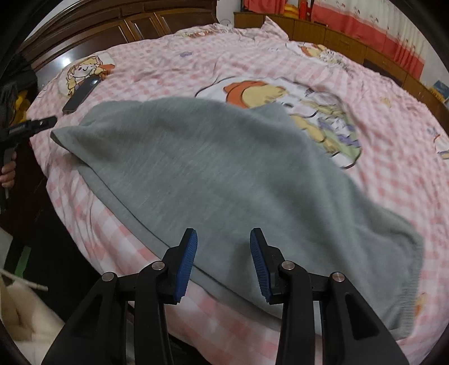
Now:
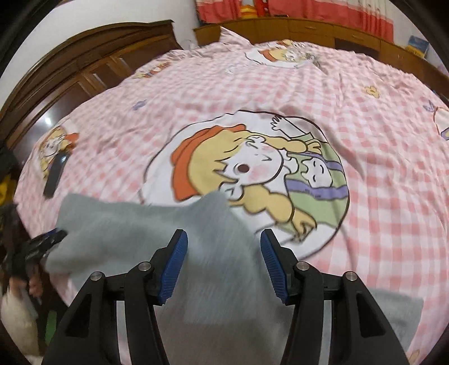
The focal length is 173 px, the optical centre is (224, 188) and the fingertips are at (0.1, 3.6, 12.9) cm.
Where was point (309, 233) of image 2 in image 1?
[335, 154]
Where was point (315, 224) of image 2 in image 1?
[339, 151]
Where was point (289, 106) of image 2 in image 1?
[321, 85]
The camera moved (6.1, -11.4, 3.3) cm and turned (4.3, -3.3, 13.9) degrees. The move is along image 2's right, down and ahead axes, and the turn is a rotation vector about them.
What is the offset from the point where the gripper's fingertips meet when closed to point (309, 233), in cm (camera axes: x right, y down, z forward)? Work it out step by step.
Match in image 1: (335, 154)
Lens distortion: too large to triangulate
Depth by eye: about 15.8 cm
Right of the camera: about 8.7 cm
Down from the camera: about 4.6 cm
Offset = (right, down, depth) - fingertips = (8.7, 4.6, 15.8) - (0.1, 3.6, 12.9) = (8.6, 1.0, 2.9) cm
Between the fingers? no
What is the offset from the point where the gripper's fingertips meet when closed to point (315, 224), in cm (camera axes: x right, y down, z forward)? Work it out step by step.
Match in image 1: (339, 151)
Lens distortion: too large to triangulate
Depth by eye: about 16.3 cm
Right of the camera: about 9.5 cm
Down from the camera: about 3.8 cm
Offset = (right, down, depth) - fingertips = (9.5, 3.8, 16.3) - (0.1, 3.6, 12.9) = (9.4, 0.2, 3.4) cm
Between the fingers? no
